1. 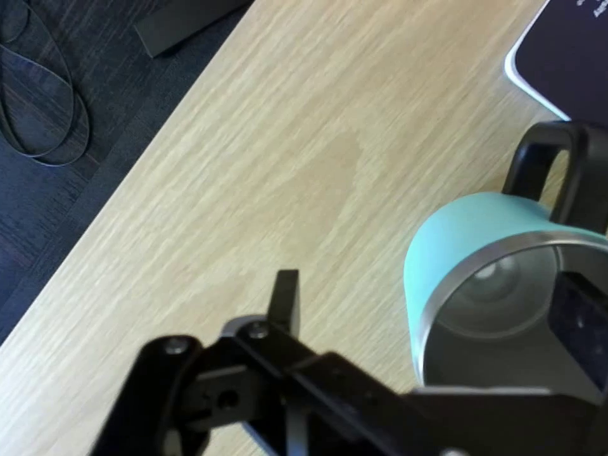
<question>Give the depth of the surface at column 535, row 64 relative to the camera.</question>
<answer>22.3 cm.</answer>
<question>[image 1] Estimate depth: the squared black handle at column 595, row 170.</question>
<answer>15.3 cm.</answer>
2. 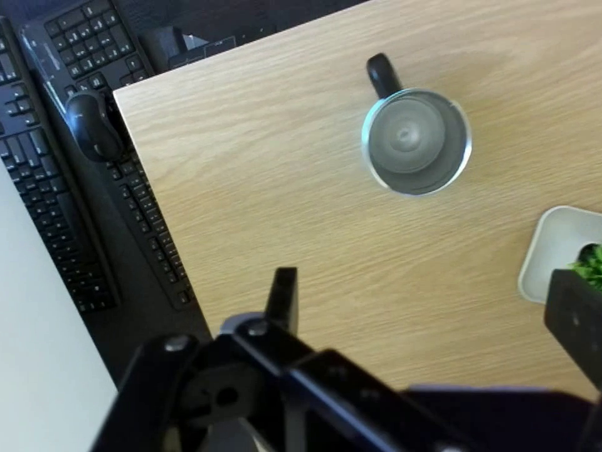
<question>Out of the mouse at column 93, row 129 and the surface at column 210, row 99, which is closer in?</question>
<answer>The surface at column 210, row 99 is closest.</answer>
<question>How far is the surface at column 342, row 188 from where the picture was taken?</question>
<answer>About 51.2 cm from the camera.</answer>
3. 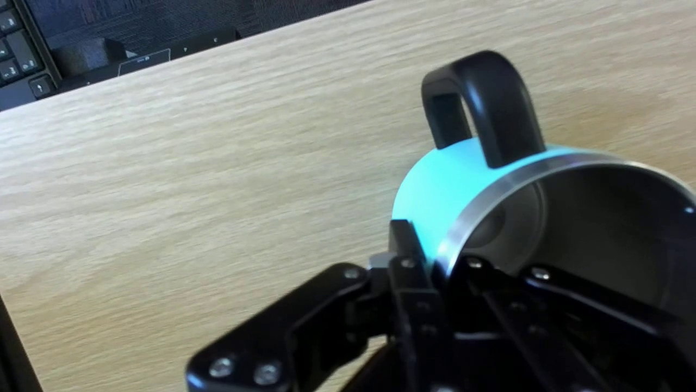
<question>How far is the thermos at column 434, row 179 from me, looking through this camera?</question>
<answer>Roughly 15.8 cm from the viewpoint.</answer>
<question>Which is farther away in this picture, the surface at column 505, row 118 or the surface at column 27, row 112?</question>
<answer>The surface at column 27, row 112 sits farther back.</answer>
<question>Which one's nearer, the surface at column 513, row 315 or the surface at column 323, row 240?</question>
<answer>Should be the surface at column 513, row 315.</answer>
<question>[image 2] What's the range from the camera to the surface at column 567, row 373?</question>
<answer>Maybe 53.7 cm.</answer>
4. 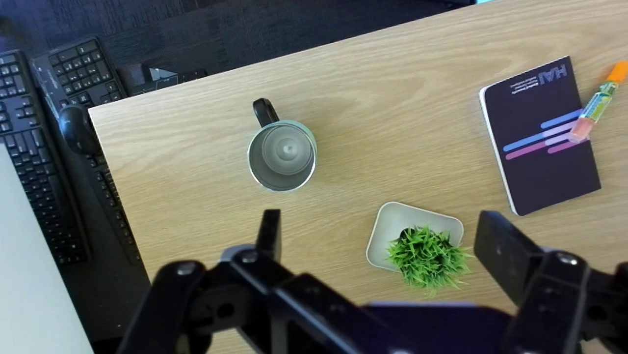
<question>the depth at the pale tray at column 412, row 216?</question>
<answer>Maybe 59.1 cm.</answer>
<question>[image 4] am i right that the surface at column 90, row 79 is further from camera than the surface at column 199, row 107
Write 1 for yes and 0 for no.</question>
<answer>1</answer>
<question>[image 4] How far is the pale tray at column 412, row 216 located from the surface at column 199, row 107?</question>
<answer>Approximately 38.1 cm.</answer>
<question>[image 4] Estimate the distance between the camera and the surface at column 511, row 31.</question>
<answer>Its depth is about 52.6 cm.</answer>
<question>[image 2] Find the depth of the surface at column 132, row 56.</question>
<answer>Maybe 64.5 cm.</answer>
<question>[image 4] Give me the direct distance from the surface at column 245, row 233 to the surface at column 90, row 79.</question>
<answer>~43.1 cm</answer>
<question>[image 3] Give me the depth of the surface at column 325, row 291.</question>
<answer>Around 11.0 cm.</answer>
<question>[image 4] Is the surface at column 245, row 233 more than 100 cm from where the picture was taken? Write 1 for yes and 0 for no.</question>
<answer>0</answer>
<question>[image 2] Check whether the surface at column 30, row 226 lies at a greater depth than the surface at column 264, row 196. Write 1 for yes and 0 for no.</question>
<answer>1</answer>
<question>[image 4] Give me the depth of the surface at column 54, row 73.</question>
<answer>Approximately 69.1 cm.</answer>
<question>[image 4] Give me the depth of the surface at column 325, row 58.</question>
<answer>Around 54.1 cm.</answer>
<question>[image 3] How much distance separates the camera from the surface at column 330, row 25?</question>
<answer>About 21.9 cm from the camera.</answer>
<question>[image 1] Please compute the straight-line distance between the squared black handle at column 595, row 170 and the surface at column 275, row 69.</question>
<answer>Roughly 16.9 cm in a straight line.</answer>
